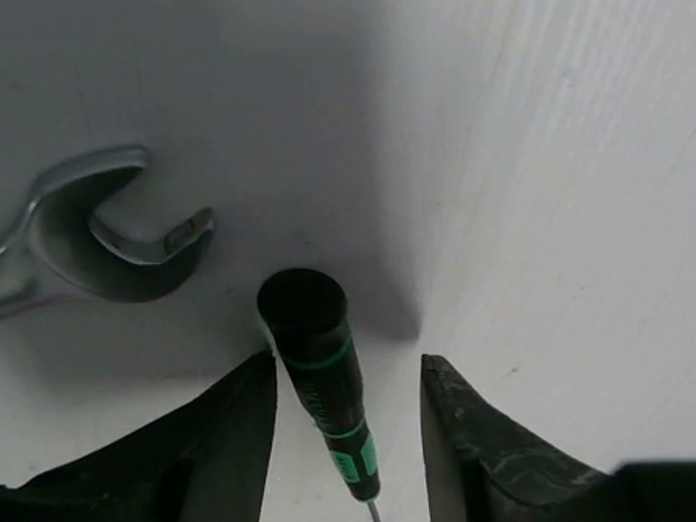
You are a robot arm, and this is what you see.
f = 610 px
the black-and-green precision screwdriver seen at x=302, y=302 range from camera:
13 centimetres
